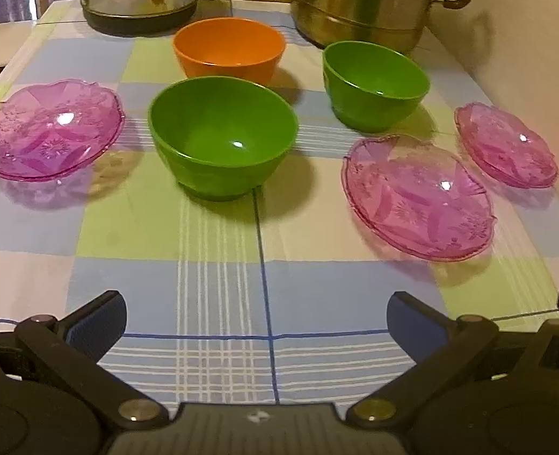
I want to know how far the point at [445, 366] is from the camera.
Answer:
About 0.076 m
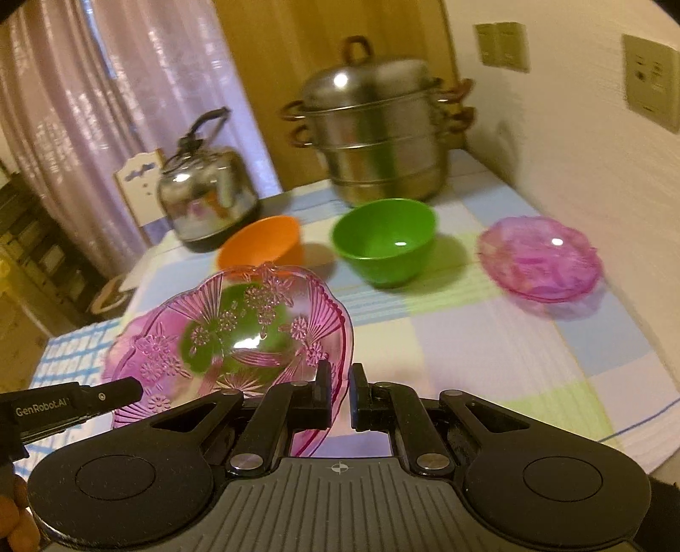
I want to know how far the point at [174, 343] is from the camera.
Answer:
About 0.203 m
